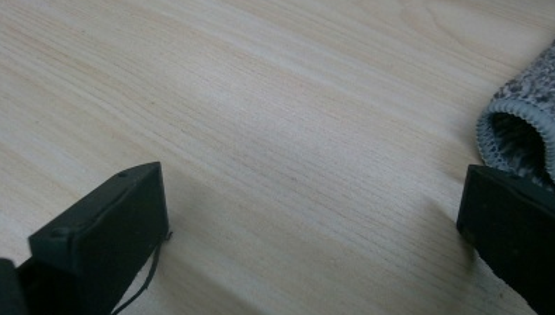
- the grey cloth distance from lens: 80mm
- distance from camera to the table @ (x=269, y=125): 114mm
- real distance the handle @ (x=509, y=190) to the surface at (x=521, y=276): no handle in view
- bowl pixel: not in view
